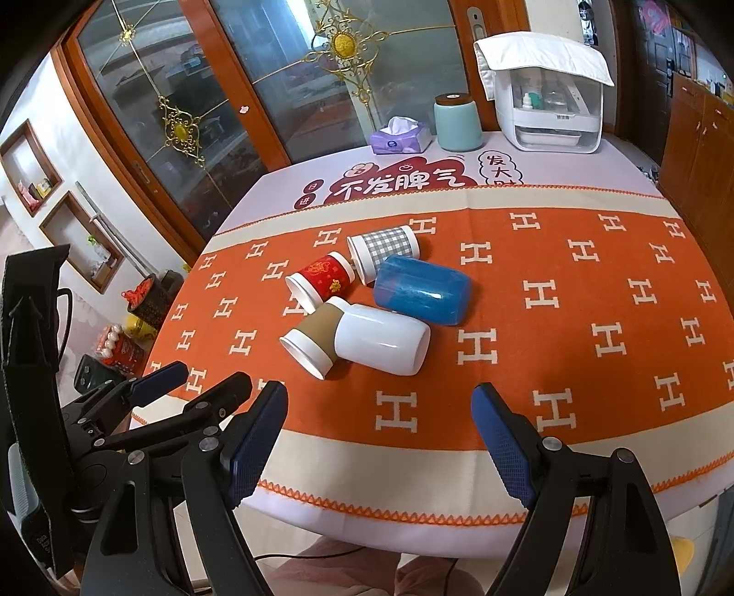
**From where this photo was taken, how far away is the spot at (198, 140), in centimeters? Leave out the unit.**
75.1

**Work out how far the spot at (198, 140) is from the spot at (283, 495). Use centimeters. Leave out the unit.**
115.9

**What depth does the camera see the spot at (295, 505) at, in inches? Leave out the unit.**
10.2

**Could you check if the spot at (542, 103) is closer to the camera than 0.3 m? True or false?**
False.

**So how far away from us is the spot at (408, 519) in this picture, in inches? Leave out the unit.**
9.0

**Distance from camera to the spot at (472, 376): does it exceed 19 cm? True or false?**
True.

